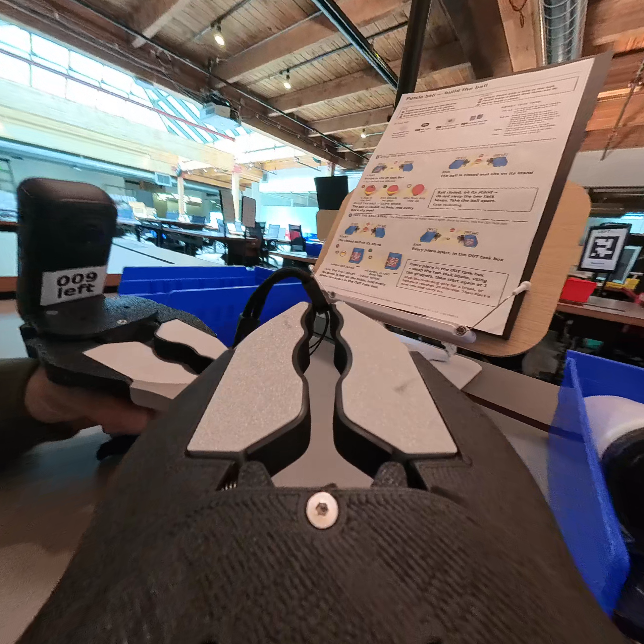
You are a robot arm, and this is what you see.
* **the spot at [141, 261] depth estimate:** 89.3 cm
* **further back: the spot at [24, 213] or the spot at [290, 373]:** the spot at [24, 213]
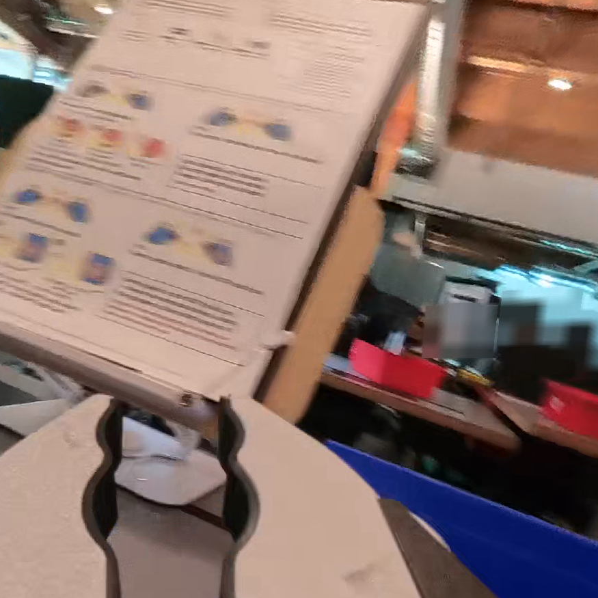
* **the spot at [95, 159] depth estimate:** 50.4 cm
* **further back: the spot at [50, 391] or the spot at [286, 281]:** the spot at [50, 391]
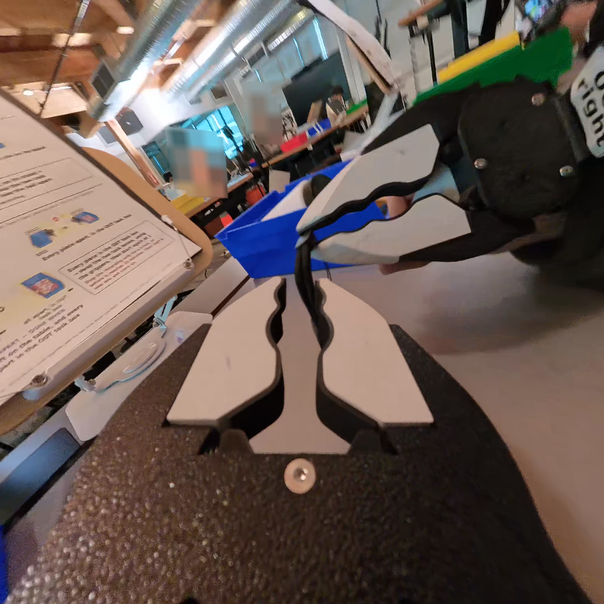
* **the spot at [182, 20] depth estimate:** 333.4 cm
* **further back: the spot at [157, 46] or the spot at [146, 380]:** the spot at [157, 46]
